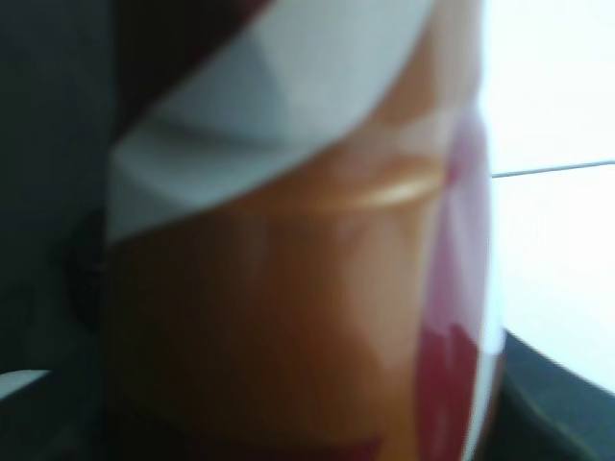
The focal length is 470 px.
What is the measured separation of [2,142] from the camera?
0.239 m

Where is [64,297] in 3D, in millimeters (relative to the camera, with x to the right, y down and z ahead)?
(-135, 47, 263)

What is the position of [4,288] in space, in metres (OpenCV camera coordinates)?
(-0.147, 0.036, 0.229)

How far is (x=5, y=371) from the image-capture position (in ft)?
0.731

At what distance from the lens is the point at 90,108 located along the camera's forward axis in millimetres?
303

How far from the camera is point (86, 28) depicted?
0.310m

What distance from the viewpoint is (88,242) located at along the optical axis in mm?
284

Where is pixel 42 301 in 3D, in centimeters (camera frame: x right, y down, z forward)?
(-13.9, 4.6, 24.9)

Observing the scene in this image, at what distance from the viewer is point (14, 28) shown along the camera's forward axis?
0.254m

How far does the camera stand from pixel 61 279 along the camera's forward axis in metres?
0.262

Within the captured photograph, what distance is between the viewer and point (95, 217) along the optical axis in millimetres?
292

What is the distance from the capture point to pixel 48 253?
0.256 m

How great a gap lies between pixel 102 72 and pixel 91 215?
0.330 feet
